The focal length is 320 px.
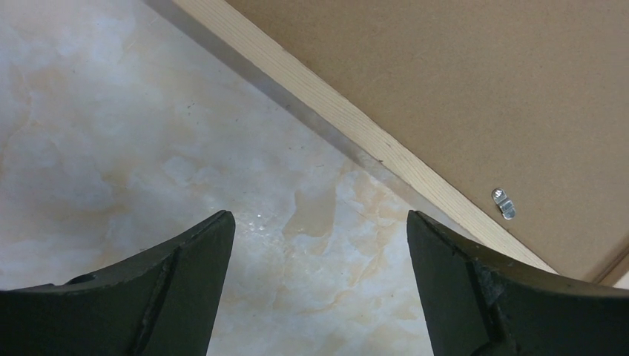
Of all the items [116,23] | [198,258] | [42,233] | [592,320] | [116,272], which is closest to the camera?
[592,320]

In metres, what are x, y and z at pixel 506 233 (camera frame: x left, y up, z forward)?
(-0.113, -0.033, 0.193)

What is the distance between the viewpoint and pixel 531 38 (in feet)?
0.566

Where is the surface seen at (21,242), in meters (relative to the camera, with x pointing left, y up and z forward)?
(0.168, -0.036, 0.178)

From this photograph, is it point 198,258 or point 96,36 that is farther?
point 96,36

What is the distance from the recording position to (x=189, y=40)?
0.528ft

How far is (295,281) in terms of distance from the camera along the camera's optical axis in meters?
0.205

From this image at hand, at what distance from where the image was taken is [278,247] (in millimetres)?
197

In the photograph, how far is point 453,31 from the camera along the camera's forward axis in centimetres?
16.7

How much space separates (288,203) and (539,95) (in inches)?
6.20

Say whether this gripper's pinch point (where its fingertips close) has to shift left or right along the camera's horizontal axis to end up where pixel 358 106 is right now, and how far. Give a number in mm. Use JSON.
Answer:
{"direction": "right", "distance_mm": 21}

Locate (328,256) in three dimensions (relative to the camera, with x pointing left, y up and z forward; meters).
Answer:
(-0.005, -0.050, 0.203)

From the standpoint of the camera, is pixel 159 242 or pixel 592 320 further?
pixel 159 242

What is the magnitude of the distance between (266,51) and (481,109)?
4.80 inches

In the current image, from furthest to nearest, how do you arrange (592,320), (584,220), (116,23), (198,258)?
(584,220) > (116,23) > (198,258) > (592,320)

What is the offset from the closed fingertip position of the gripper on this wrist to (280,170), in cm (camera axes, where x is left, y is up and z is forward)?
(2.2, 2.3, 3.5)

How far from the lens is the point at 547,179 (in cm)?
19.7

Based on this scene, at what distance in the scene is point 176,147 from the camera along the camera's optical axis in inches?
6.86

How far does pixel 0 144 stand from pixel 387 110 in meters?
0.203

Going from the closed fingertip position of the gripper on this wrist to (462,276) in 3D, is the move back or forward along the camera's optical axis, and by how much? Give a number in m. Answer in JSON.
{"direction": "back", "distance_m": 0.057}

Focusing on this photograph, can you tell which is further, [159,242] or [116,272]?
[159,242]

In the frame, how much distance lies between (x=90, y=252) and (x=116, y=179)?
0.160ft

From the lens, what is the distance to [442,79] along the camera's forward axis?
0.173 m

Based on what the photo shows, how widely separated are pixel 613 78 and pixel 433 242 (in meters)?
0.168

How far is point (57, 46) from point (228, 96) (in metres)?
0.084

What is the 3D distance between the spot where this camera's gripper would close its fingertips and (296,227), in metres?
0.049

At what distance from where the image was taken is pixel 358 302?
215mm
